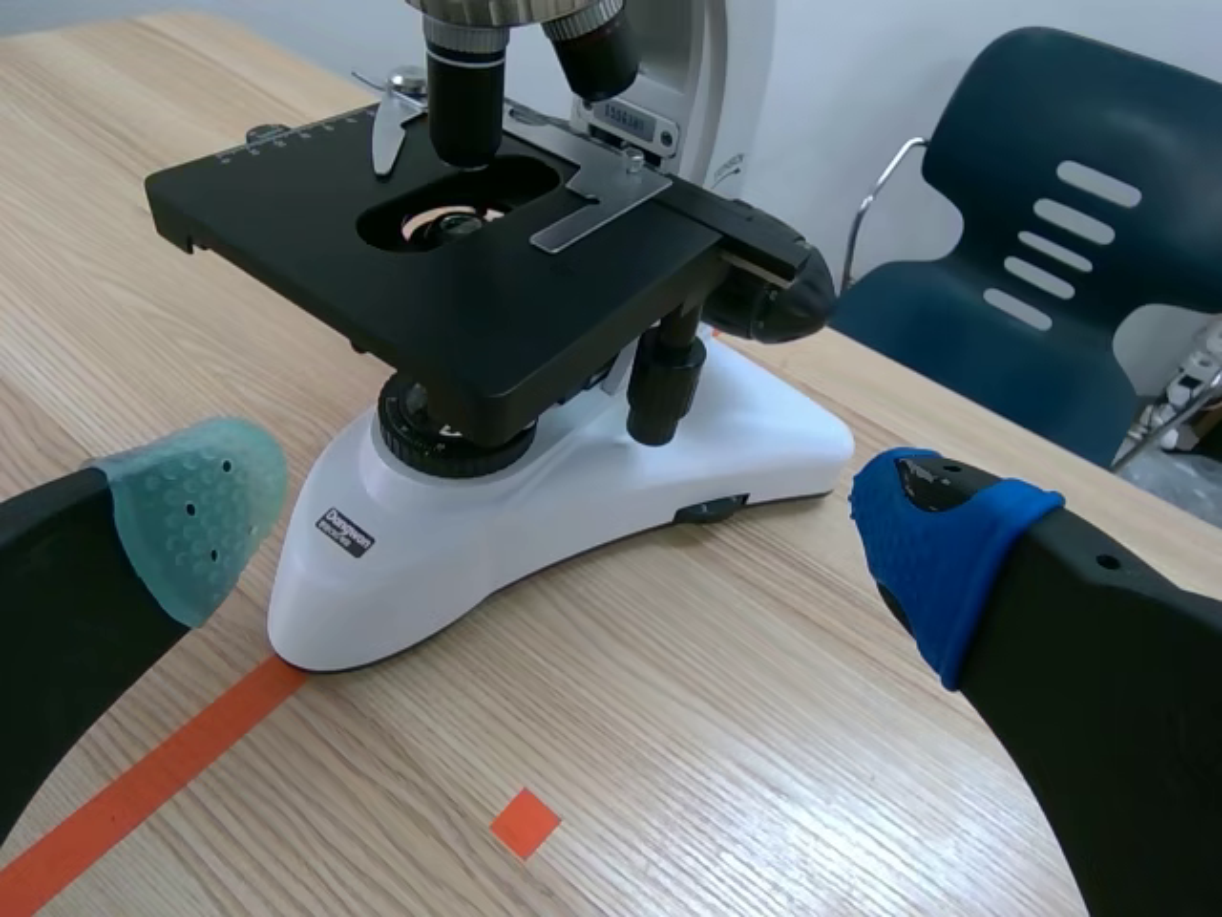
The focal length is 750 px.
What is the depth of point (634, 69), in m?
0.220
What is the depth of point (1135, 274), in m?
1.019
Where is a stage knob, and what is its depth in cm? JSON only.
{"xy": [659, 392], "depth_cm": 29.0}
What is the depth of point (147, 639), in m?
0.091
